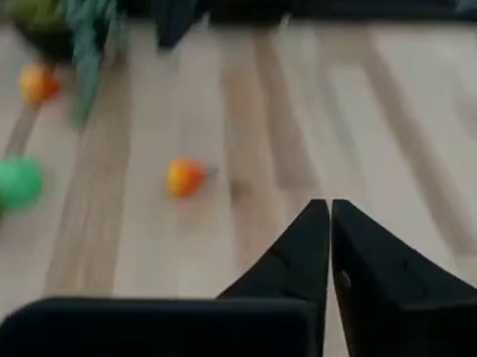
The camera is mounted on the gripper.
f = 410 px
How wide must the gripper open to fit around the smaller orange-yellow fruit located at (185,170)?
0.030 m
